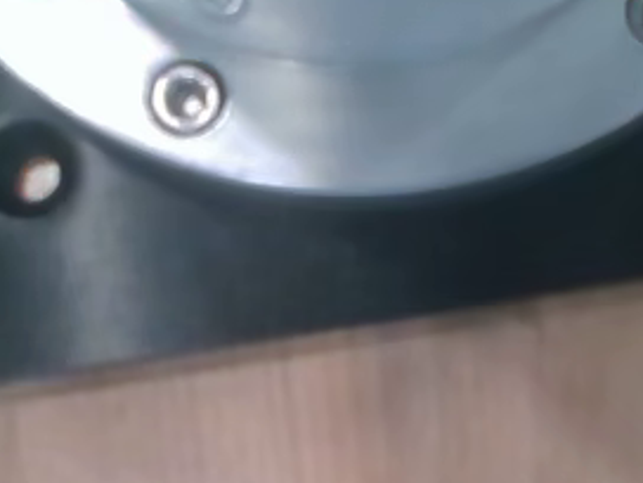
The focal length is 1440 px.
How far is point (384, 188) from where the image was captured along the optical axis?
6.07 inches

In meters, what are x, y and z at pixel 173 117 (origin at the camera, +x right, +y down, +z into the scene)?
(-0.016, -0.013, 0.159)

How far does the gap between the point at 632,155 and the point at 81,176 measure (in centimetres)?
6.2

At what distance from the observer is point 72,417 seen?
17.5 cm

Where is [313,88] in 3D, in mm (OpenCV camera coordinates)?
(-1, -15, 148)

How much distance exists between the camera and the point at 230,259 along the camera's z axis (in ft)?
0.563

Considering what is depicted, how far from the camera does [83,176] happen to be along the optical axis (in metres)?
0.166

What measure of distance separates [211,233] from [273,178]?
0.052ft

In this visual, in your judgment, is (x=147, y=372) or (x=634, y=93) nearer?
(x=634, y=93)

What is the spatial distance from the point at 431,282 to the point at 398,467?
0.88 inches

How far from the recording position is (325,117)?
0.155 metres

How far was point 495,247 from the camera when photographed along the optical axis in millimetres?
156

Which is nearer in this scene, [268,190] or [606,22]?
[606,22]

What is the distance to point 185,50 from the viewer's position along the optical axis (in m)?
0.155

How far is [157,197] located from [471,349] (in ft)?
0.136

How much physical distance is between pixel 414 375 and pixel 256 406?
1.9 cm

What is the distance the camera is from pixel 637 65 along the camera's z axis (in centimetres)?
15.2

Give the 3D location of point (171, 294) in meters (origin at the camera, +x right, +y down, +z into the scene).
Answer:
(-0.018, 0.006, 0.172)

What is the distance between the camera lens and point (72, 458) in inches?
6.87
